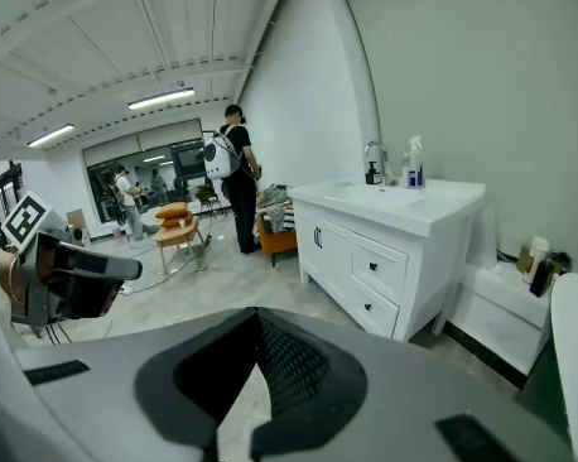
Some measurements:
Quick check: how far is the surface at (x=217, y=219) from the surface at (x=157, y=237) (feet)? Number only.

6.8

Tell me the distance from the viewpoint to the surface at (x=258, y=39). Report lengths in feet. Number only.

5.8

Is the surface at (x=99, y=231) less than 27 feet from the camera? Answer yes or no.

Yes.

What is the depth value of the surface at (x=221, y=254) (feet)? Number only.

7.4

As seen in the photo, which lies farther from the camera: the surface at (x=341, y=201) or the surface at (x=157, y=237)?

surface at (x=157, y=237)

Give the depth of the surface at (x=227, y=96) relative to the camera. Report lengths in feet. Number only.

12.7

